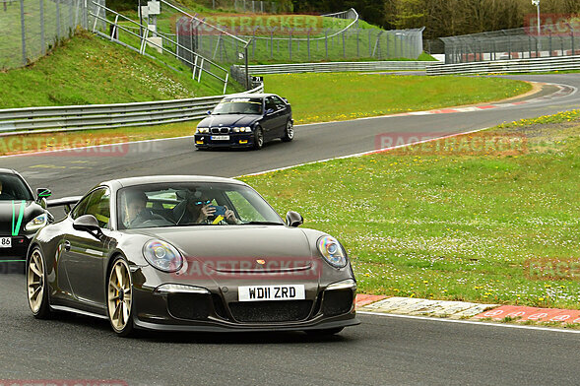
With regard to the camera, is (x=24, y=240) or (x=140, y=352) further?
(x=24, y=240)

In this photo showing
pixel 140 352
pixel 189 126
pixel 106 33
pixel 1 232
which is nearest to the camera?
pixel 140 352

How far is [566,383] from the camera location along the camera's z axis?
688cm

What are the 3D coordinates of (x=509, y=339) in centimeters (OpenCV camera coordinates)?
(178, 118, 877)

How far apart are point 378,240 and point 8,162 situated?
14255 millimetres

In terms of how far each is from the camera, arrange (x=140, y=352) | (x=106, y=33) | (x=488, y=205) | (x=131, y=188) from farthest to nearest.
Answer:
(x=106, y=33) → (x=488, y=205) → (x=131, y=188) → (x=140, y=352)

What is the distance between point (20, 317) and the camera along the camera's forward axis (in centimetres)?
996

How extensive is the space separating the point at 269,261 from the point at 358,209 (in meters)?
11.9

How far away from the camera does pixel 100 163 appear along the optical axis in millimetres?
27147

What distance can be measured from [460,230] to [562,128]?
1396 centimetres

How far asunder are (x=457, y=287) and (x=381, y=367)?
495 centimetres

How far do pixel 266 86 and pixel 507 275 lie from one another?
50.9 metres

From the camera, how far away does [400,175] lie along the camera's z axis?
2437 cm

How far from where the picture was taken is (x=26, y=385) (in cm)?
657

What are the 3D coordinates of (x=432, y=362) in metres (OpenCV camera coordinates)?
(1.00, 1.19, 7.57)

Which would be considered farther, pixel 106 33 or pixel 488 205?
pixel 106 33

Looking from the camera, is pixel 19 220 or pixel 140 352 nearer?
pixel 140 352

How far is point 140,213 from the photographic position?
927cm

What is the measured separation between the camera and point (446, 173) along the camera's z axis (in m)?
24.3

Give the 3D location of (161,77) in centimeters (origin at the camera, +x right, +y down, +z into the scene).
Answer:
(-569, -510, 4720)

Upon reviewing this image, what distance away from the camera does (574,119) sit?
32.2m

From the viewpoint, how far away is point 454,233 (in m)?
17.0

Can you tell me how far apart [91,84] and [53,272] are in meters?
33.9
